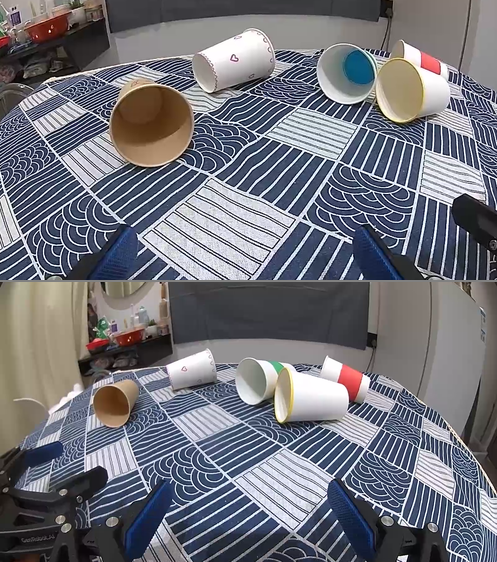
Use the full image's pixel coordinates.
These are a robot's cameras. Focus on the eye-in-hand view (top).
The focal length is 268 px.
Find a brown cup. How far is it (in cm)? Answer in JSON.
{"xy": [151, 128], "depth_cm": 25.4}
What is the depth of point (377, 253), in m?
0.086
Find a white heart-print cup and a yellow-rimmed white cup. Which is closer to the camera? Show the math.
White heart-print cup: at (233, 65), depth: about 30.9 cm
Yellow-rimmed white cup: at (410, 91), depth: about 25.1 cm
Compare the depths: 25.1 < 30.9
Closer: yellow-rimmed white cup
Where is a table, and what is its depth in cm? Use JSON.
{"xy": [244, 198], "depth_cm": 18.8}
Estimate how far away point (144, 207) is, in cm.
18.1
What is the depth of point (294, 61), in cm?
44.0
